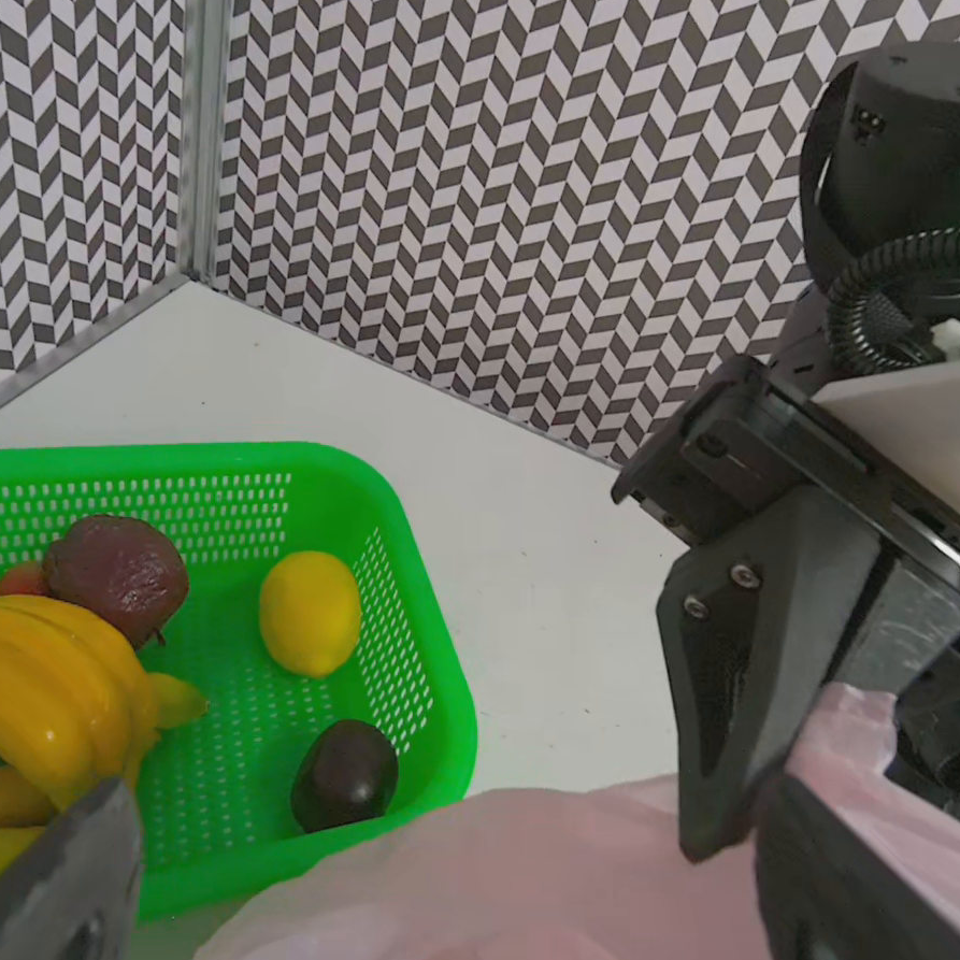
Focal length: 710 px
[request] If the dark brown round fruit seen at (114, 566) is pushed straight away from the lemon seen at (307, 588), which way does the dark brown round fruit seen at (114, 566) slide in the image, right or left?
A) left
B) right
[reply] A) left
[request] One statement says the lemon is right of the image centre; another says it is left. Which should be rejected, the first or the second?
A) the first
B) the second
[reply] A) the first
[request] Sweeping sideways from the photo's centre, which direction gets you to the dark brown round fruit seen at (114, 566) before you hit the edge, left or right?
A) left
B) right
[reply] A) left
